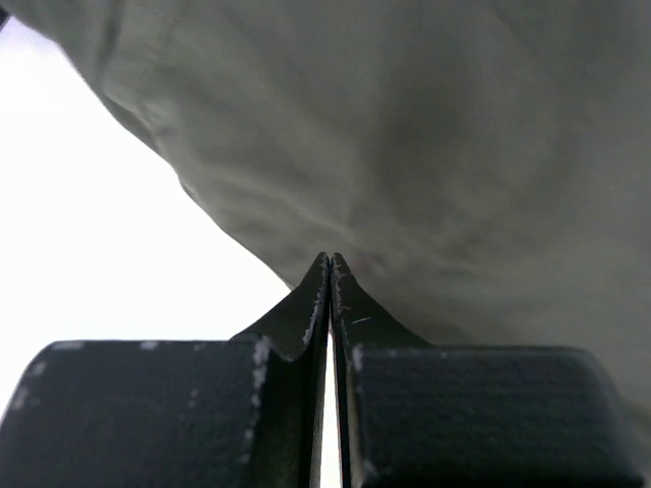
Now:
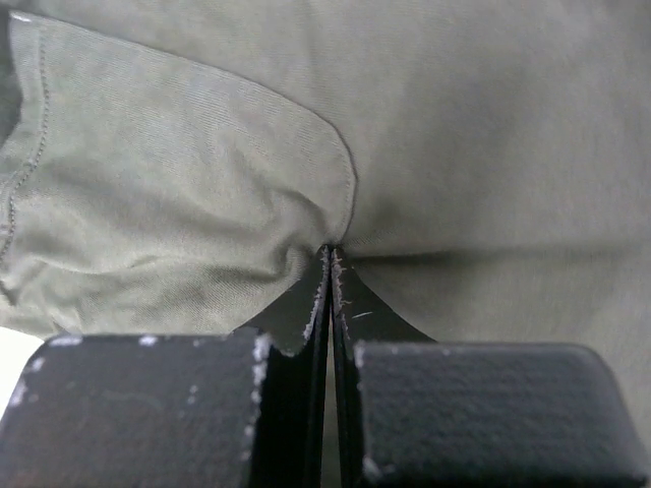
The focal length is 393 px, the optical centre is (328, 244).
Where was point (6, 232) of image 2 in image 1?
hidden
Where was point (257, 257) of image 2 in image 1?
hidden
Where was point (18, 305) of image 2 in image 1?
hidden
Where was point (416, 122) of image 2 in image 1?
hidden
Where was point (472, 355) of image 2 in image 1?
on the gripper
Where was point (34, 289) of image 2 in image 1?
hidden
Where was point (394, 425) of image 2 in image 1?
on the gripper
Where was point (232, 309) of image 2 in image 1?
hidden
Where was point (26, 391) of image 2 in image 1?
on the gripper
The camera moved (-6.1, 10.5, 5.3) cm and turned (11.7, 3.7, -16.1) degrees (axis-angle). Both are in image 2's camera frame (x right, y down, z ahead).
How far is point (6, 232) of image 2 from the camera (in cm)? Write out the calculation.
In image 1: hidden, so can't triangulate
Depth ≈ 18.0 cm
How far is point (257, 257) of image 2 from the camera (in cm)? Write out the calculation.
In image 1: hidden, so can't triangulate
Depth ≈ 17.1 cm
